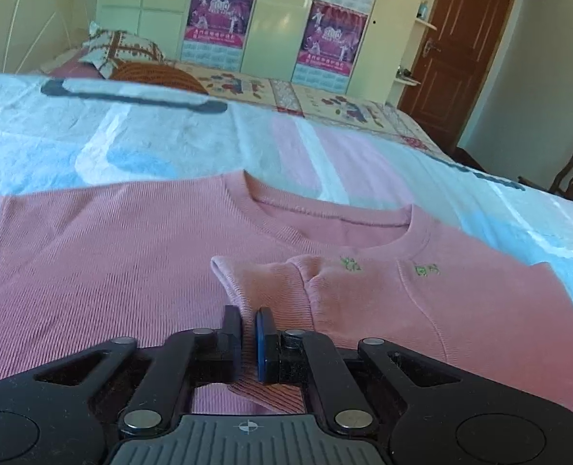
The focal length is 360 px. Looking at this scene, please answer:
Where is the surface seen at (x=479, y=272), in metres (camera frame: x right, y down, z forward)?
(0.176, 0.036, 0.294)

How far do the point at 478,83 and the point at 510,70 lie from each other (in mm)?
364

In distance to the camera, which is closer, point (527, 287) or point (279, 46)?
point (527, 287)

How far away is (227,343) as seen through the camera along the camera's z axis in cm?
10.3

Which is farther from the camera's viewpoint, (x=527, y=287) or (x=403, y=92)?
(x=403, y=92)

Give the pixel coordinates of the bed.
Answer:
(7, 136)

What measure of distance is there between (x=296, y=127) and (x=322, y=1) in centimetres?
199.4

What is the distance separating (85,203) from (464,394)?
0.242m

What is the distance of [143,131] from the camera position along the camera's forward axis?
1.072 ft

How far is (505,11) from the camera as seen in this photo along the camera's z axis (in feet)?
7.920

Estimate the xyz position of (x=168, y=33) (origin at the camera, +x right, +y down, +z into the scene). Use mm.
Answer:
(-694, -1221, 1881)

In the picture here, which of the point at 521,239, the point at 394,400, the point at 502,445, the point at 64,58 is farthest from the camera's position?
the point at 64,58

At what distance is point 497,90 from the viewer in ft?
9.242

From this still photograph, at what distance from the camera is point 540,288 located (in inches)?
11.95

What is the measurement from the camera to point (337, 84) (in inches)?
90.13

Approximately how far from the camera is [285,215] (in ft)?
0.918

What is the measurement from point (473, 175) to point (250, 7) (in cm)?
193.9

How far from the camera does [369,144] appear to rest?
465mm
